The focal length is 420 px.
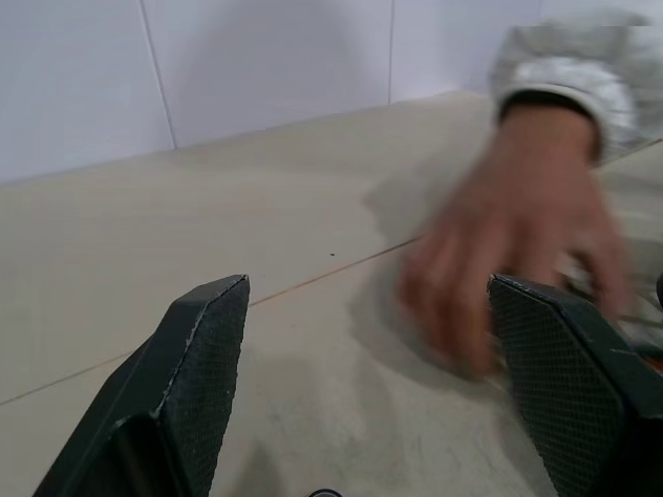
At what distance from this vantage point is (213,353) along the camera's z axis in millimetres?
77

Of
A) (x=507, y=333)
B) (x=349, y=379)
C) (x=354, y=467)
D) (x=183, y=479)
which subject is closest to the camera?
(x=183, y=479)

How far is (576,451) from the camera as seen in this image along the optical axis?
6.9 cm

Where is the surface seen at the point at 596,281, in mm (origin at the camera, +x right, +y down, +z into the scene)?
(140, 17, 215)

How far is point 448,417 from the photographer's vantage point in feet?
0.631

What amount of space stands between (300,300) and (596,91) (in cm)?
21.7

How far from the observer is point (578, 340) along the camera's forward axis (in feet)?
0.226

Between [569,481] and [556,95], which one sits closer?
[569,481]

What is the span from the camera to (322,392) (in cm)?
20.8

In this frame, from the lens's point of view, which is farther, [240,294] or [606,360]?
[240,294]

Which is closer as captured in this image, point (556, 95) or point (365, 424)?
point (365, 424)

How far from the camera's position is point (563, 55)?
24.9 cm

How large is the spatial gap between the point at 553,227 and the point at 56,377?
274 mm

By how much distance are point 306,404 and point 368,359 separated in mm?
43

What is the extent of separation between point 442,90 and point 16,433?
2.546 ft

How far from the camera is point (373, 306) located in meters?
0.263

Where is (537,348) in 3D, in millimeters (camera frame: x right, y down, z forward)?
(41, 20, 81)

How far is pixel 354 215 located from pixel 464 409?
0.683 feet

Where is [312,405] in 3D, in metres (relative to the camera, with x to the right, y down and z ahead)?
(-0.009, 0.077, 0.202)

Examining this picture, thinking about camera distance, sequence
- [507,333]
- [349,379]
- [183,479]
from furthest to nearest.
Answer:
1. [349,379]
2. [507,333]
3. [183,479]

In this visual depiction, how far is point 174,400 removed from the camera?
0.203 ft

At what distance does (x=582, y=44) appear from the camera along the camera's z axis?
0.797ft
